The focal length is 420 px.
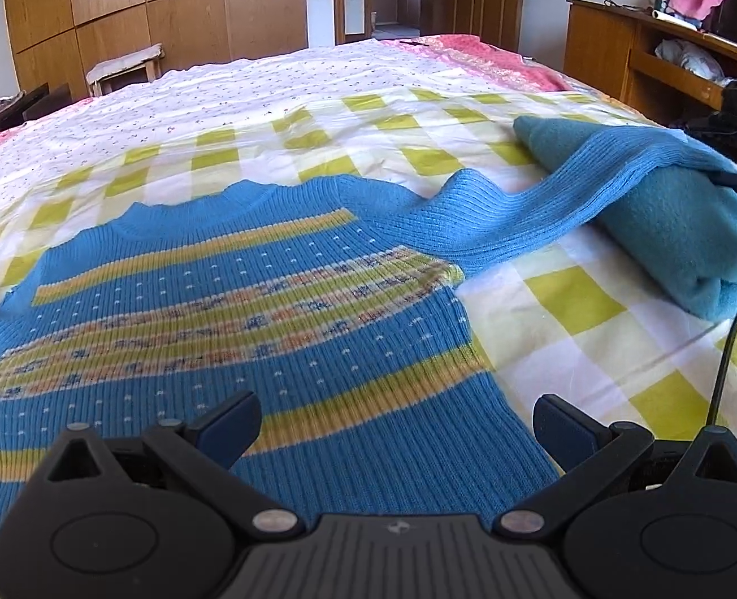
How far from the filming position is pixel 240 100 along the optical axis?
681 mm

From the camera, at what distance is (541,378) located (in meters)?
0.220

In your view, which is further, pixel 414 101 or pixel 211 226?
pixel 414 101

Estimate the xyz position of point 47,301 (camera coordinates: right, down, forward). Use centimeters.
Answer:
(-26.0, 0.2, 26.8)

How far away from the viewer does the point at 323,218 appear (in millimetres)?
330

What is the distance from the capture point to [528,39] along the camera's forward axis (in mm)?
1977

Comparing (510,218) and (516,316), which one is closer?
(516,316)

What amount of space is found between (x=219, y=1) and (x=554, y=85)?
181.4cm

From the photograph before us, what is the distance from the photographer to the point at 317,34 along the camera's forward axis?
216.3 centimetres

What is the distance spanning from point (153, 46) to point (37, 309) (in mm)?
1901

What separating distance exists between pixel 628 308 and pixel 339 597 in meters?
0.282

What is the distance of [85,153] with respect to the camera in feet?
1.843

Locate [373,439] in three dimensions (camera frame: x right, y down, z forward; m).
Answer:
(0.002, 0.069, 0.199)

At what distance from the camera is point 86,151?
572 mm

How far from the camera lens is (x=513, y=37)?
2.034 metres

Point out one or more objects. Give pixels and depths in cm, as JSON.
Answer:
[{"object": "yellow-and-white checked sheet", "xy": [582, 313], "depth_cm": 25.4}, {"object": "bed", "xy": [294, 93], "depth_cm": 66.9}, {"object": "folded teal fleece garment", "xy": [678, 234], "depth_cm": 23.0}, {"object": "small blue knitted sweater", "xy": [237, 319], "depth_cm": 26.0}]

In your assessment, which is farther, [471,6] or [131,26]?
[471,6]

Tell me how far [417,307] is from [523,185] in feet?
0.727
